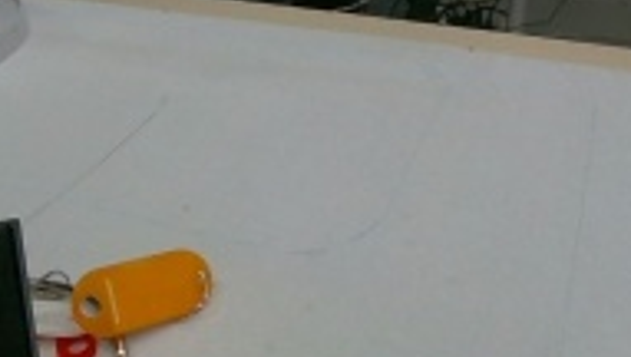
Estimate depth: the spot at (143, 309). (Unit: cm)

22.2 centimeters

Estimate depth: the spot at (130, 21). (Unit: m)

0.455 meters

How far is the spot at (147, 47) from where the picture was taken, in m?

0.423 meters

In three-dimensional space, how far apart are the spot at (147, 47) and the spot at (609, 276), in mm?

287 millimeters

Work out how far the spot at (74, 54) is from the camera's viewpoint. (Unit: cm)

41.7 centimeters

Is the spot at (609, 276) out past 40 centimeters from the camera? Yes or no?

no

